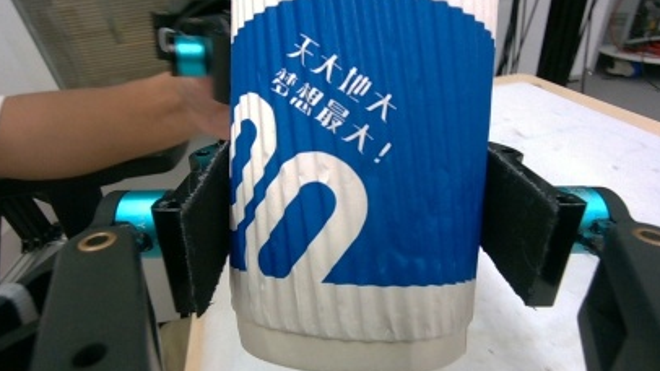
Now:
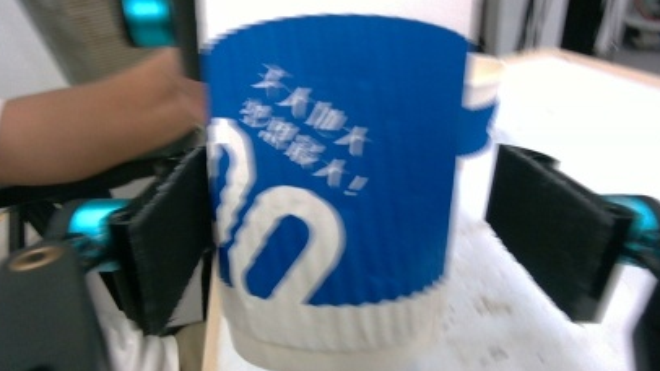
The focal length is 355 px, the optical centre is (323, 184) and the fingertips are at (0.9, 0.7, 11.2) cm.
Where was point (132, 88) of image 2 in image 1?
[141, 98]
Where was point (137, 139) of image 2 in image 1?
[142, 142]
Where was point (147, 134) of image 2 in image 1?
[152, 139]
